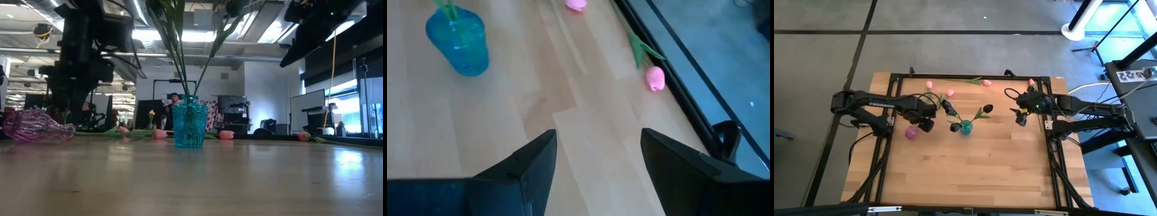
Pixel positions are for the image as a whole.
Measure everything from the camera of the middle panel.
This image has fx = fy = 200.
The left-right offset of the blue vase seen at (458, 41) with respect to the end effector is 16.6 cm to the left.
The blue vase seen at (458, 41) lies ahead of the gripper tips, along the gripper axis, by 16.8 cm.
